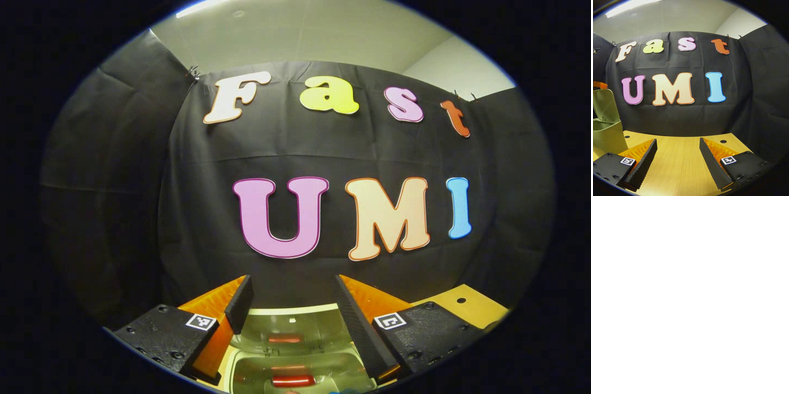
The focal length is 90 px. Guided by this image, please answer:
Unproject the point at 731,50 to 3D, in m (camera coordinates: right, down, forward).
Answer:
(0.507, -0.628, 0.802)

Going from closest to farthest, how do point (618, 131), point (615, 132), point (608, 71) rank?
point (615, 132), point (618, 131), point (608, 71)

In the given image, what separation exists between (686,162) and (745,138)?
0.831 meters

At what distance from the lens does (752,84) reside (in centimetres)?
79.6

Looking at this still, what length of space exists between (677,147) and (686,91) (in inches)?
20.35

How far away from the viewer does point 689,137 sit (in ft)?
2.331

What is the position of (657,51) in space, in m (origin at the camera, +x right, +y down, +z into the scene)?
(-0.329, -0.548, 0.725)

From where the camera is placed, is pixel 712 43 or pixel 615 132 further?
pixel 712 43

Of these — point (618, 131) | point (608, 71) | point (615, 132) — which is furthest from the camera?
point (608, 71)

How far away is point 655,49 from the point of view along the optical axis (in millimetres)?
723

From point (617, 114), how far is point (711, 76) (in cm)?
78.2

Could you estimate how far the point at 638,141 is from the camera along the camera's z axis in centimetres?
52.5

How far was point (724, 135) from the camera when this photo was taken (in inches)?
28.68

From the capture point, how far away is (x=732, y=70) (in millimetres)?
783

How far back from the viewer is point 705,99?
75.2 cm

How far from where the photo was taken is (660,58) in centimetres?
72.7

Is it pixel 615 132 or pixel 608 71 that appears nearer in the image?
pixel 615 132

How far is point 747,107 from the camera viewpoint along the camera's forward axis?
2.622ft

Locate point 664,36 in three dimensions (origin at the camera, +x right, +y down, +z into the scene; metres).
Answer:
(-0.273, -0.825, 0.736)

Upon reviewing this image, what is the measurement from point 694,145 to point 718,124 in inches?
12.62

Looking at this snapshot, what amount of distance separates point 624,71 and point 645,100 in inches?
18.51

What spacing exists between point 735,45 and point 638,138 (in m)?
1.584

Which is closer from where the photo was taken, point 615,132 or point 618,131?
point 615,132
